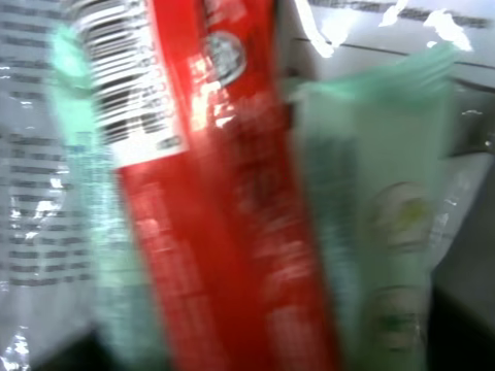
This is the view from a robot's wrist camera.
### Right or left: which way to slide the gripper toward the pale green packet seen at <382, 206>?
Right.

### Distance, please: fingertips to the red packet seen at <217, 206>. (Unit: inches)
~2 inches.

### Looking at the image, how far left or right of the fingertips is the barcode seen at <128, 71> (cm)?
Left by 3 centimeters.

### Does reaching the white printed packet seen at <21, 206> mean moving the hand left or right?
Left.

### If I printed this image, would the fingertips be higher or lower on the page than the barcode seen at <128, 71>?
The fingertips are lower in the image.

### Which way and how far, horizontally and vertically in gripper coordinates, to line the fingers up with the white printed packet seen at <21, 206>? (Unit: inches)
Left by 3 inches / up by 1 inch.

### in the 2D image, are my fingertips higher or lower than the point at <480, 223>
The fingertips are lower in the 2D image.

